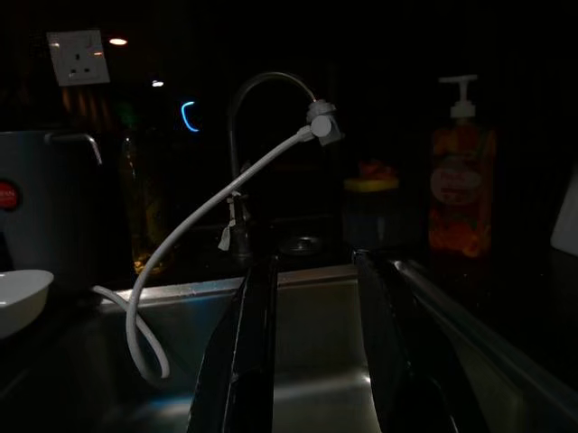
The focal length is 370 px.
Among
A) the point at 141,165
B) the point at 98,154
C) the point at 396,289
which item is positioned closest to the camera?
the point at 396,289

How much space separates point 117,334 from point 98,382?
7.0 centimetres

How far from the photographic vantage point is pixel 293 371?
2.006 feet

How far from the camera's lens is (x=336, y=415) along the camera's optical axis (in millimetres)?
563

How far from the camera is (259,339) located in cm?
6.9

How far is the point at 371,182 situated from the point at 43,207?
496mm

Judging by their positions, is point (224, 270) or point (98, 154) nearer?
point (98, 154)

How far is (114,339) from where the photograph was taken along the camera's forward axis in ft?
1.78

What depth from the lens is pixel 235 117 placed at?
1.912 feet

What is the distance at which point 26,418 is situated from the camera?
40.6cm

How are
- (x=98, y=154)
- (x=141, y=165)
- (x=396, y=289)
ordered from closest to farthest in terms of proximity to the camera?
(x=396, y=289) < (x=98, y=154) < (x=141, y=165)

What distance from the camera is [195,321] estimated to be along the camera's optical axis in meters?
0.58

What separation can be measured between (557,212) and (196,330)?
60.9 cm

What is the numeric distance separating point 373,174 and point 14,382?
55.2 centimetres

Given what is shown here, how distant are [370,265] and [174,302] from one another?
540mm

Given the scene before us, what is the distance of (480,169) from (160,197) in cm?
50.0

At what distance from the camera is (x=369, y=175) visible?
0.62 meters

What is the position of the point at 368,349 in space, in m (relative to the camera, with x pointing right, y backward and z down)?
(0.019, -0.089, 0.034)

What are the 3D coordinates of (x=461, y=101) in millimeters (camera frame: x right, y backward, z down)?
(255, -546, -159)

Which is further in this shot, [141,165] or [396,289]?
[141,165]

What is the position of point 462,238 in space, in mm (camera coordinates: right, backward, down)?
(265, -563, 47)

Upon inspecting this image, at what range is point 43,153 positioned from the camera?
500mm
